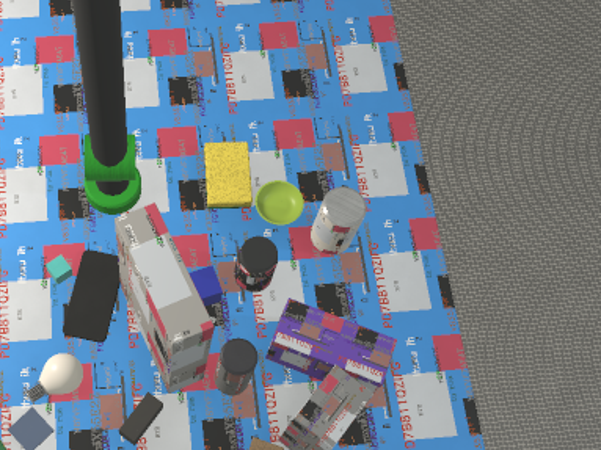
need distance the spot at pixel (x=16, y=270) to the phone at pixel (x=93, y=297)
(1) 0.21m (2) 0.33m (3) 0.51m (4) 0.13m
(4) 0.13m
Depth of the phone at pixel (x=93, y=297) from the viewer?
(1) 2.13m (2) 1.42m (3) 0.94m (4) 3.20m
(2) 1.42m
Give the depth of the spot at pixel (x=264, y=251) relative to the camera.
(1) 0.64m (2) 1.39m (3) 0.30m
(2) 1.39m
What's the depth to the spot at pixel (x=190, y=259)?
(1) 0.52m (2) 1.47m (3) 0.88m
(2) 1.47m
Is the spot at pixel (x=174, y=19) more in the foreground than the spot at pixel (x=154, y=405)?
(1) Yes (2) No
(2) No
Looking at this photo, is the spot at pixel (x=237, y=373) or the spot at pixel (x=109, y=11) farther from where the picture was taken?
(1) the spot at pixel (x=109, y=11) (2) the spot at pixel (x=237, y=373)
(2) the spot at pixel (x=237, y=373)
